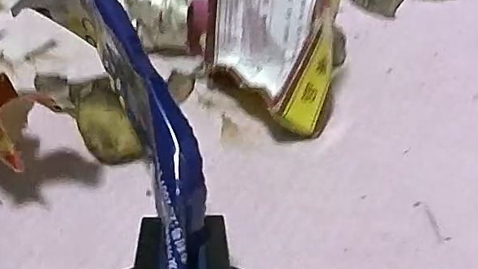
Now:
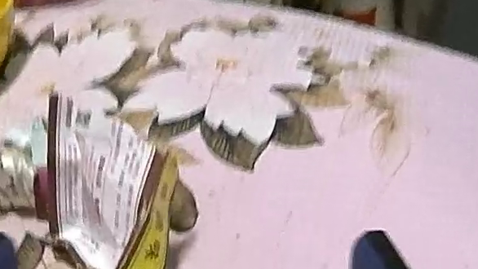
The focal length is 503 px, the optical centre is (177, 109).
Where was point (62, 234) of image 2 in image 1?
[220, 60]
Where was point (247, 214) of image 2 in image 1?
[395, 52]
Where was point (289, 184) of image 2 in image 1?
[432, 30]
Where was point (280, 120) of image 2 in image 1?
out of view
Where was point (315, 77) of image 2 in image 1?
out of view
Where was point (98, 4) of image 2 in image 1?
out of view
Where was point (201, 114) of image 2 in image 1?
out of view
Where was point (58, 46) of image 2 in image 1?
out of view
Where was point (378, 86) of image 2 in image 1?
out of view
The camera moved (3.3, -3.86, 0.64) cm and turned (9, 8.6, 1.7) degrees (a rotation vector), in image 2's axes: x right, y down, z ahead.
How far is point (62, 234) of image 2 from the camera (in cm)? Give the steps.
Same point in image 1: (220, 60)
Lens distortion: too large to triangulate
Depth ≈ 19.8 cm
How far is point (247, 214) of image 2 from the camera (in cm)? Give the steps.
Same point in image 1: (395, 52)
Lens distortion: too large to triangulate
Depth ≈ 20.8 cm
